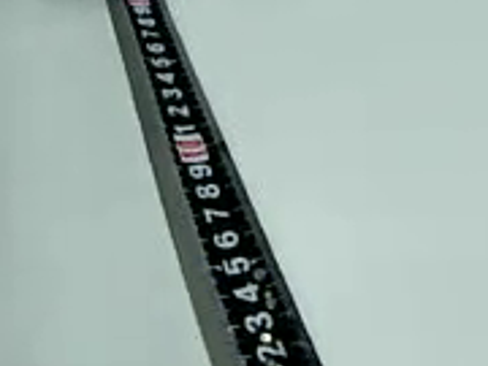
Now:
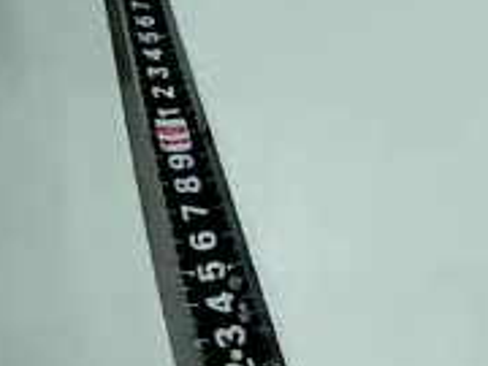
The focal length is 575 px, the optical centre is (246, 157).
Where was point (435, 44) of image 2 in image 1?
[423, 58]
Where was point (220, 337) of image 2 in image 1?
[250, 323]
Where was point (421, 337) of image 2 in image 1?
[430, 319]
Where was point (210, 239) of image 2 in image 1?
[232, 238]
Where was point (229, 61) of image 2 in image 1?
[234, 79]
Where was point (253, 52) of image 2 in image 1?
[256, 71]
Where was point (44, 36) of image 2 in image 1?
[58, 62]
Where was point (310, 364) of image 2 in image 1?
[329, 348]
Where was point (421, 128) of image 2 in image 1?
[416, 133]
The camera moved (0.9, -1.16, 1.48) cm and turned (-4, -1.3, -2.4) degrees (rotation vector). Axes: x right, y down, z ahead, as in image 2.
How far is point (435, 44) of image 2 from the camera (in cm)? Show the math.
Match in image 1: (423, 58)
Lens distortion: too large to triangulate
Depth ≈ 23.8 cm
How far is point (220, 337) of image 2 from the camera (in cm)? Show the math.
Match in image 1: (250, 323)
Lens distortion: too large to triangulate
Depth ≈ 14.9 cm
